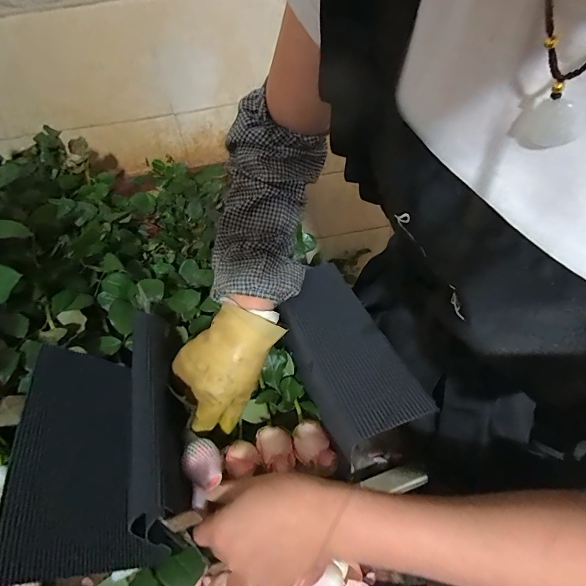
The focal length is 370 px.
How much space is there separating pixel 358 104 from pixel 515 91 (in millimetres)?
104

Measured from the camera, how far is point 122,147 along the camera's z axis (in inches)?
42.44

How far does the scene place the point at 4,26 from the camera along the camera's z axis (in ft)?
2.809

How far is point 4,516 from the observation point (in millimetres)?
286

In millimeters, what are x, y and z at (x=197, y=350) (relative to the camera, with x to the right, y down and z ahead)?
(-99, 59, 378)

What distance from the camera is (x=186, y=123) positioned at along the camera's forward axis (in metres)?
1.065

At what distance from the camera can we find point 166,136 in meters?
1.084

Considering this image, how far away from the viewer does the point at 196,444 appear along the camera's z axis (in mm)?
350

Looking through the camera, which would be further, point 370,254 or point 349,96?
point 370,254

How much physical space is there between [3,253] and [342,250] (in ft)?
3.793

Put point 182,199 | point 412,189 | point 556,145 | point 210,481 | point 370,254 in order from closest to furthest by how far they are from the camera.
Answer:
point 556,145 < point 412,189 < point 210,481 < point 182,199 < point 370,254

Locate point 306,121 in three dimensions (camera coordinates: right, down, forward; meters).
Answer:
(0.014, -0.172, 0.368)

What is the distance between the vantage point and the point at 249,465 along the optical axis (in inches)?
14.21

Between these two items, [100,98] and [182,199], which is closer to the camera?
[182,199]

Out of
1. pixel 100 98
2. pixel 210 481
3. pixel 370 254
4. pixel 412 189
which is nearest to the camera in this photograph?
pixel 412 189

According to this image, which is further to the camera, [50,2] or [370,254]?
[370,254]

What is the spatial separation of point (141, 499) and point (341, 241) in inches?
48.76

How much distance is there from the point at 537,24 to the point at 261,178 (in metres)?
0.273

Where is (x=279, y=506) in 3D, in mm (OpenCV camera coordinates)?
(-10, 162, 279)

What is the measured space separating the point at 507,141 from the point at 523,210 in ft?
0.112

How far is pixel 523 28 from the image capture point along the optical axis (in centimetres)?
15.7

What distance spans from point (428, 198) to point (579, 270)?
0.082 m

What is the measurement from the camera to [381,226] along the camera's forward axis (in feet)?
4.916
